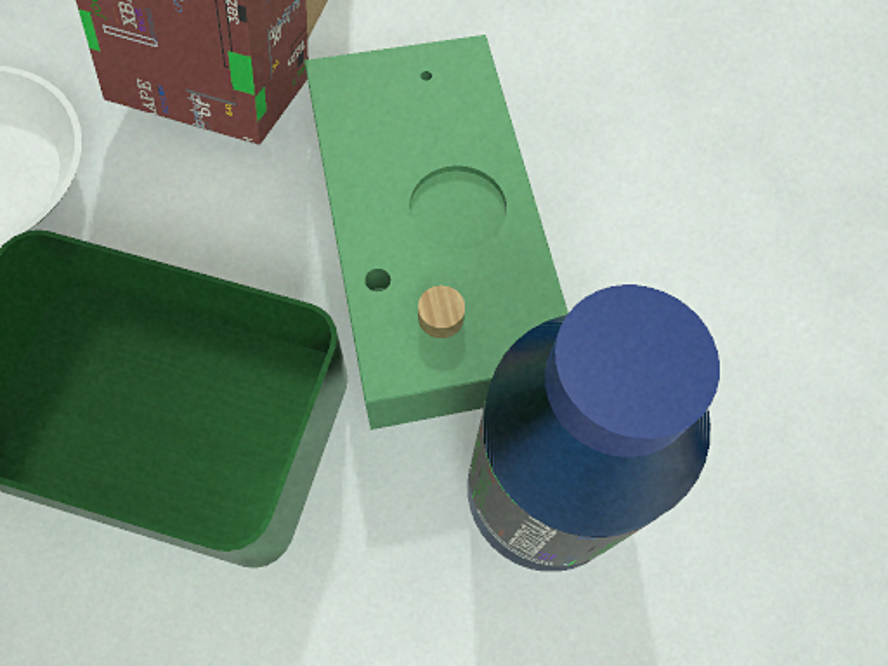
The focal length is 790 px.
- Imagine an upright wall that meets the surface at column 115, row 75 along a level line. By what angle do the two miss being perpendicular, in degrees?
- Around 75 deg
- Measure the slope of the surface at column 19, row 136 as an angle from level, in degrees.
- Around 0 deg
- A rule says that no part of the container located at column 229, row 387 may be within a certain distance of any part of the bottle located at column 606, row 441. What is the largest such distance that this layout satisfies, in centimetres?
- Around 5 cm
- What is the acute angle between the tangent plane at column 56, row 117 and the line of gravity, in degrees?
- Around 40 deg
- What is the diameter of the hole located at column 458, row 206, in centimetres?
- Around 3 cm
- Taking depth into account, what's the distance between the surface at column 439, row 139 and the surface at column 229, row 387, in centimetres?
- Around 11 cm
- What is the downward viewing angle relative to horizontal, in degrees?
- Around 67 deg
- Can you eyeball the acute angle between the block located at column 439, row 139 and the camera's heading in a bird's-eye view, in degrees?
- Around 15 deg
